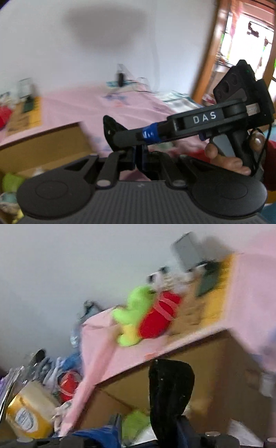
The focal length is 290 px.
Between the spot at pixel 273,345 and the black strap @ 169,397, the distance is 303 millimetres.
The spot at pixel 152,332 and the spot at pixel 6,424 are 833 millimetres apart.
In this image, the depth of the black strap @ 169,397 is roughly 136 millimetres.
